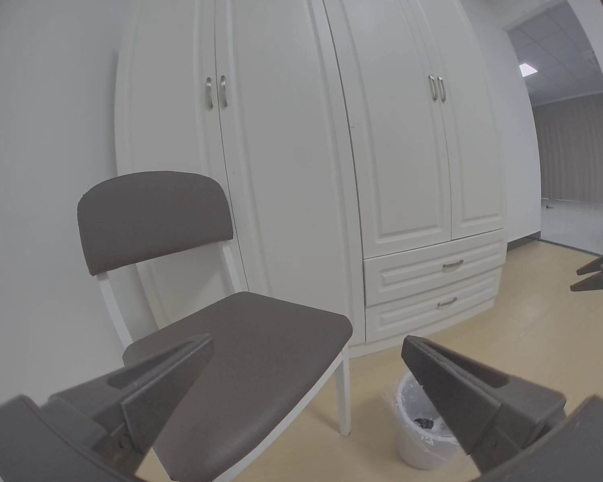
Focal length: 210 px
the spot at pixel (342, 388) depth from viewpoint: 16.9 inches
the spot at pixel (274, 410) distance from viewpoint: 8.5 inches
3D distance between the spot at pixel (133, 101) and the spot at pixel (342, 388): 42.1 inches
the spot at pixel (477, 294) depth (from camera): 31.8 inches
